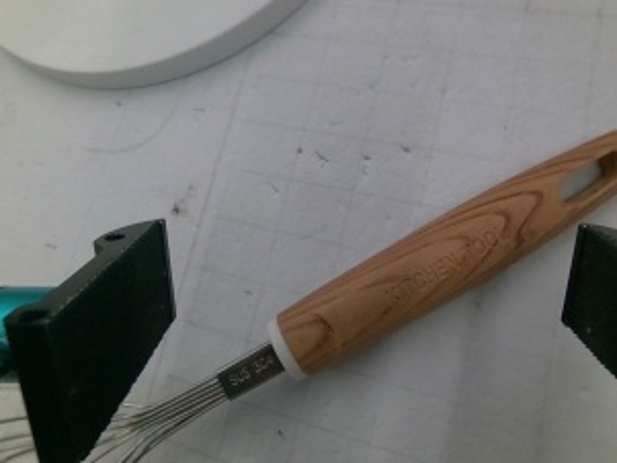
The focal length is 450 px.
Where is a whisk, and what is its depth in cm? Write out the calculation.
Location: (443, 261)
Edge pixels: (346, 273), (381, 337)
Span in the image = sqrt((381 - 346)^2 + (337 - 273)^2) = 73 px
Actual span: about 2.2 cm
Depth = focal length * actual span / span in the image = 450 * 2.2 / 73 = 13.6 cm
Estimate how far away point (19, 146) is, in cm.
19.5
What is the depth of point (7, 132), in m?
0.20
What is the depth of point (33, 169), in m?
0.19
